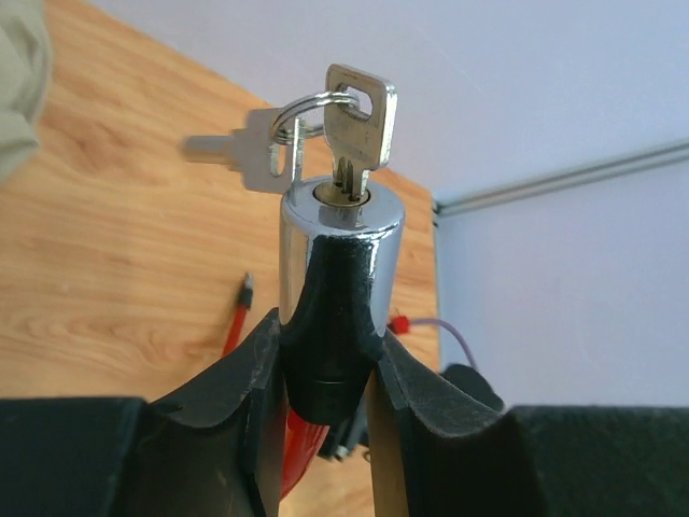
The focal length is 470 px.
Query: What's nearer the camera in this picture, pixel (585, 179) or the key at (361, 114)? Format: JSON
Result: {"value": "key at (361, 114)"}
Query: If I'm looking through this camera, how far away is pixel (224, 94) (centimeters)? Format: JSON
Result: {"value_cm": 59.1}
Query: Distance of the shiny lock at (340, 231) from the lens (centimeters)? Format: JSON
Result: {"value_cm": 9.3}
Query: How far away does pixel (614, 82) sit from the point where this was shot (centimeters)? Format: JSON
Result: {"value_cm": 62.4}
